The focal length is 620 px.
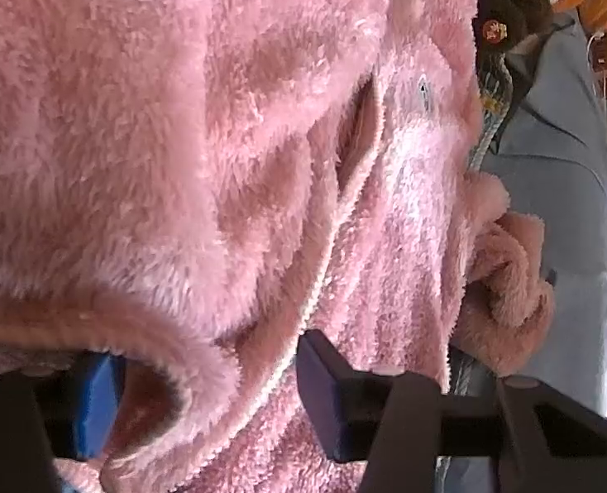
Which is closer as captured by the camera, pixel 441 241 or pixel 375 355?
pixel 375 355

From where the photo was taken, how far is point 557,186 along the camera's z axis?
678mm

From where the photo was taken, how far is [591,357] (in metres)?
0.602

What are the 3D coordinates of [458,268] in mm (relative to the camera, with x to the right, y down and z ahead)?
(123, 18, 472)

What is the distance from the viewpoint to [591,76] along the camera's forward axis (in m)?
0.763

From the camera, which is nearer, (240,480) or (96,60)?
(96,60)

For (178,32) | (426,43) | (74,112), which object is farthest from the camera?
(426,43)

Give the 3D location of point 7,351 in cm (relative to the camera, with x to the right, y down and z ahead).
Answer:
(-6.7, 2.6, 12.7)

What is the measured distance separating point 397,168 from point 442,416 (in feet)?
0.909

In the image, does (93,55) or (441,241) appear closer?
(93,55)

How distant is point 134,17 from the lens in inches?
5.55

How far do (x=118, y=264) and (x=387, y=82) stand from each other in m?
0.253

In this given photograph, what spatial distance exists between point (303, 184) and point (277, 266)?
38mm

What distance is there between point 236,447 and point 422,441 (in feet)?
0.506

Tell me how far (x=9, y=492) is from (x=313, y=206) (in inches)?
7.85

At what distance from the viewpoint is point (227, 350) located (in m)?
0.203

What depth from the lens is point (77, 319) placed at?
0.438 ft

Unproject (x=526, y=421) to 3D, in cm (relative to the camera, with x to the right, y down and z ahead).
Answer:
(3.3, 2.5, 8.2)

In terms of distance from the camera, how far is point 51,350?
0.423 ft

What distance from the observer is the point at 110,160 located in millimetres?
138

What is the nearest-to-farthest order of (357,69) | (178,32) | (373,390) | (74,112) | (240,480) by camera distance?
(373,390) < (74,112) < (178,32) < (240,480) < (357,69)

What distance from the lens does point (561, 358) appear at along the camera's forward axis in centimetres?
59.2

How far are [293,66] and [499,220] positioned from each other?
41.7 centimetres
